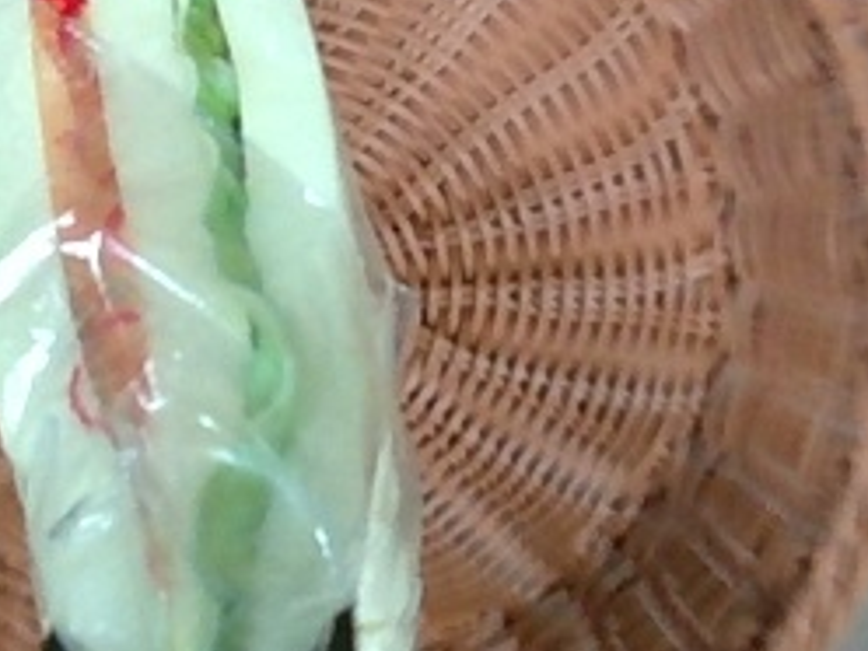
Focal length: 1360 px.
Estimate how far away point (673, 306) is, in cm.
32.0
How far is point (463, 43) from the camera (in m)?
0.31
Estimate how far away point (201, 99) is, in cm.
17.2
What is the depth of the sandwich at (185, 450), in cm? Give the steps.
True span: about 4.5 cm
Opposite edges: (15, 475), (397, 421)
Span in pixels = sqrt((397 - 15)^2 + (475 - 421)^2) = 386 px
Distance from the camera = focal length * true span / span in pixels = 1360 * 4.5 / 386 = 15.9 cm
